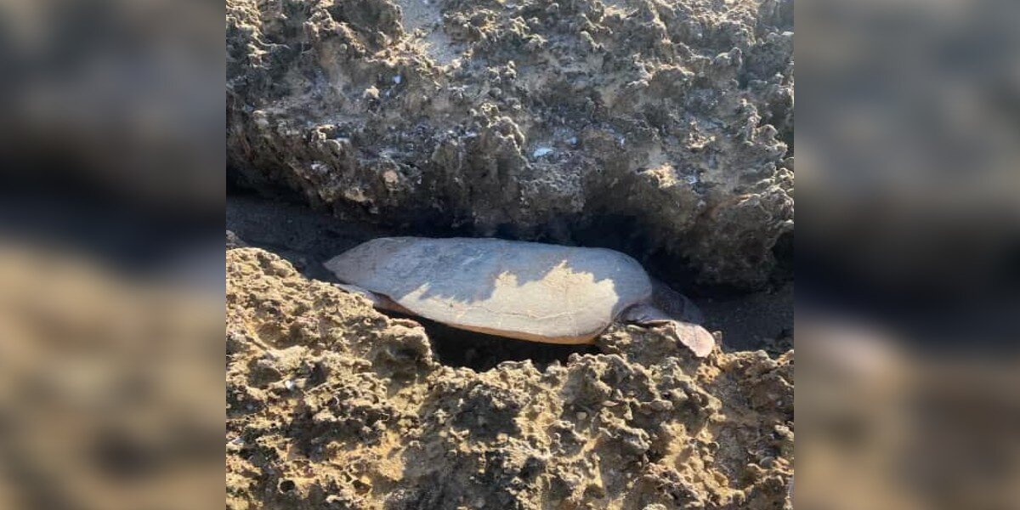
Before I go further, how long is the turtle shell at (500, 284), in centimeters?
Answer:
90.0 cm end to end.
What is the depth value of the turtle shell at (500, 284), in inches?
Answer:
Somewhere near 87.6 in.
